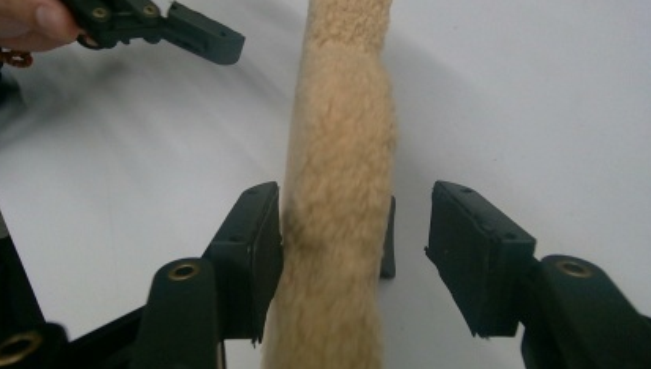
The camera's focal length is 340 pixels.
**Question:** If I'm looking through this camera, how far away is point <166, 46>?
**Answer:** 11.5 in.

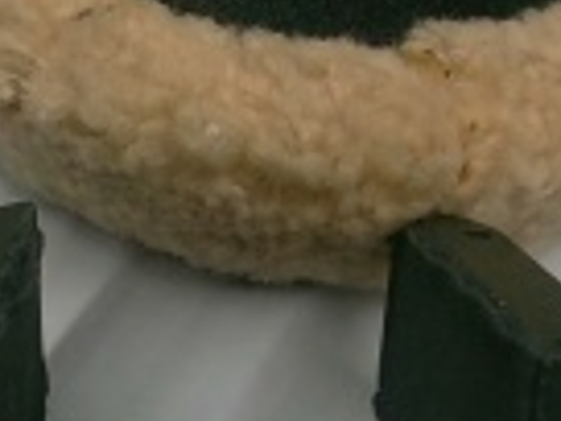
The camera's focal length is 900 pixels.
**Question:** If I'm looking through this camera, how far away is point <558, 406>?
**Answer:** 2.9 in.

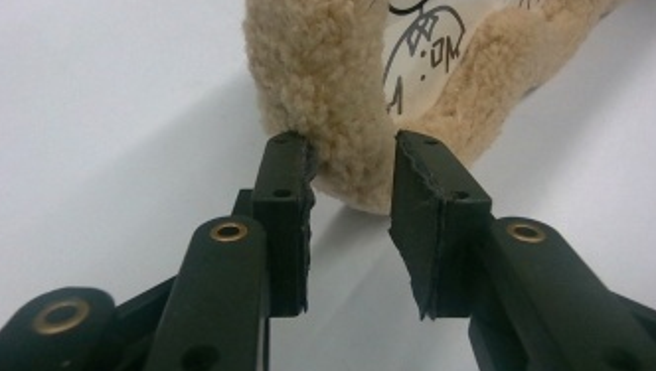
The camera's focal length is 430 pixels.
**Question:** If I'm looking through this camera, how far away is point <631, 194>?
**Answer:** 6.7 in.

